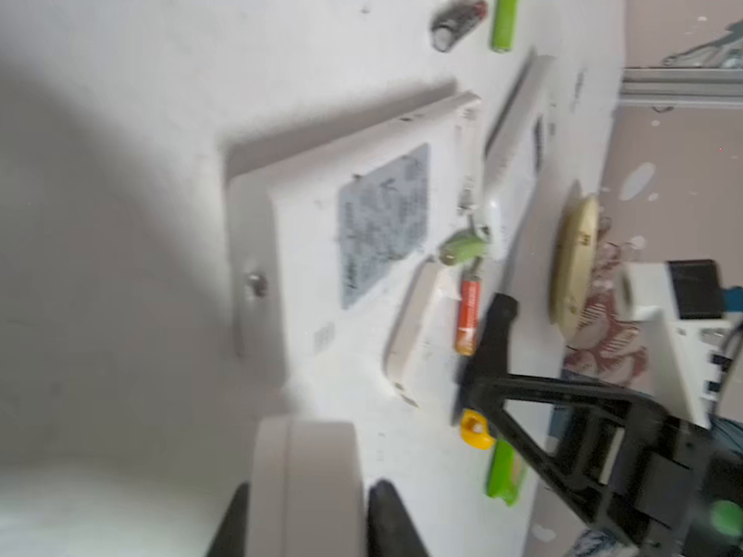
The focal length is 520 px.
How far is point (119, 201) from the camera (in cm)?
10.5
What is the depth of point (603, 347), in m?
0.713
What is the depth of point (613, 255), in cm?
74.7
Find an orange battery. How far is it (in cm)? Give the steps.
Pixel: (466, 335)
Endpoints: (465, 355), (471, 276)
Size in the image = √((471 − 465)² + (355 − 276)²) = 79 px
True size ≈ 4.3 cm
Depth = focal length × true size ÷ size in the image = 520 × 4.3 ÷ 79 = 28.3 cm
